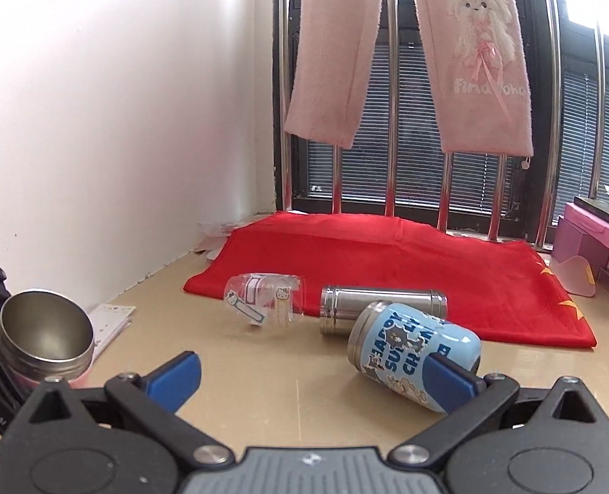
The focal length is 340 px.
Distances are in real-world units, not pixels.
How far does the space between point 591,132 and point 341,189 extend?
0.71 meters

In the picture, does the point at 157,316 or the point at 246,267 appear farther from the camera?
the point at 246,267

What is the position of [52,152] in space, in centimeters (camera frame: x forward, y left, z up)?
(37.6, 35.8, 14.4)

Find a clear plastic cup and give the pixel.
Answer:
[265, 301]

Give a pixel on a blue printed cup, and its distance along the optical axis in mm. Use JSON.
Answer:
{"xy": [412, 356], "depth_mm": 276}

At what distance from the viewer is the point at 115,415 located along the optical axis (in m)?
0.07

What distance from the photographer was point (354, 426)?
282 mm

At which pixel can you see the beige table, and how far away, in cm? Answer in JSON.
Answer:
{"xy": [265, 383], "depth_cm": 34.1}

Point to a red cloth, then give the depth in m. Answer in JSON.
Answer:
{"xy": [394, 264], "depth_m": 0.568}

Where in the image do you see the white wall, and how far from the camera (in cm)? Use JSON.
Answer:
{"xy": [106, 126], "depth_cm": 46.6}

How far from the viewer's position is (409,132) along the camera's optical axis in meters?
0.78

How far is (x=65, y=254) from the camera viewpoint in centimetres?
42.1

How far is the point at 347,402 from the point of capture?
310 millimetres

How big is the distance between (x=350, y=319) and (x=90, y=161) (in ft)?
1.49

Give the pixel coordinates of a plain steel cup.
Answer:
(357, 303)

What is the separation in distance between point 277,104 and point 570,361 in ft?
2.94

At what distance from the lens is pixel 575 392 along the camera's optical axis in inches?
2.46

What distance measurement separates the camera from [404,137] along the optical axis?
2.574 feet

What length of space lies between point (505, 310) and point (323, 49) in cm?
62.4

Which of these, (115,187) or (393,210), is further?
(393,210)

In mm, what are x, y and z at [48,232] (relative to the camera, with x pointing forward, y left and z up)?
(388, 366, 30)

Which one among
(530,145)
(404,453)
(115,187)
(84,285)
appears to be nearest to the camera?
(404,453)

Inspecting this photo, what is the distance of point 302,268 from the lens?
579mm
